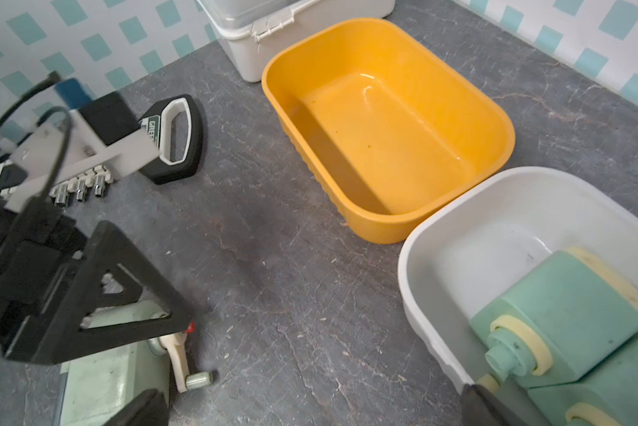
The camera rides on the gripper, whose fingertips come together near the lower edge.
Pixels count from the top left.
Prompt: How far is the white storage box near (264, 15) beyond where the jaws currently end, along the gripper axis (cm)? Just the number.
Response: 37.7

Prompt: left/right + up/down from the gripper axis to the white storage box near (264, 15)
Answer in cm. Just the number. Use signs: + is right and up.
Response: [-5.9, 15.3]

